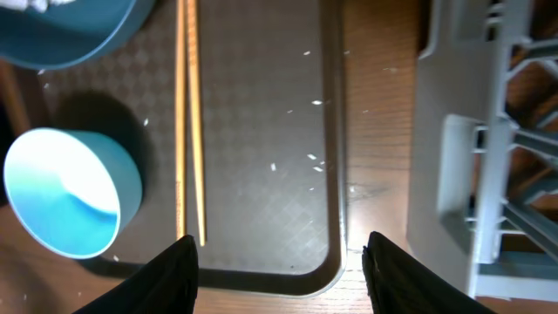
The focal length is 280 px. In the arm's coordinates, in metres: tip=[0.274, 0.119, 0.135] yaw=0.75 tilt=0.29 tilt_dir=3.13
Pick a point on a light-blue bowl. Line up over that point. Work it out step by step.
Light-blue bowl: at (51, 39)
Spot straight below the gripper: (315, 159)
Gap right in the picture ≈ -0.228 m
Gap up in the picture ≈ 0.097 m
Picture right, in the arm's axes = (cos(yaw), sin(yaw)) = (cos(0.75), sin(0.75)) = (0.732, 0.682)
Picture up, in the arm's axes = (-sin(yaw), cos(yaw)) = (-0.682, 0.732)
Move = gap right · picture right + gap up · picture up = -0.228 · (0.732, 0.682) + 0.097 · (-0.682, 0.732) = (-0.233, -0.084) m
Target = tip + move = (0.274, 0.119) + (-0.233, -0.084) = (0.041, 0.035) m
Length of the move = √((-0.233)² + (-0.084)²) = 0.248 m
Already lined up (within 0.02 m)? 0.248 ≥ 0.02, so no
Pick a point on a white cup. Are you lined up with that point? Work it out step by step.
White cup: at (72, 181)
Spot straight below the gripper: (315, 159)
Gap right in the picture ≈ -0.249 m
Gap up in the picture ≈ -0.039 m
Picture right, in the arm's axes = (cos(yaw), sin(yaw)) = (cos(0.75), sin(0.75)) = (0.732, 0.682)
Picture up, in the arm's axes = (-sin(yaw), cos(yaw)) = (-0.682, 0.732)
Move = gap right · picture right + gap up · picture up = -0.249 · (0.732, 0.682) + (-0.039) · (-0.682, 0.732) = (-0.156, -0.198) m
Target = tip + move = (0.274, 0.119) + (-0.156, -0.198) = (0.118, -0.079) m
Length of the move = √((-0.156)² + (-0.198)²) = 0.252 m
Lined up (within 0.02 m)? 0.252 ≥ 0.02, so no
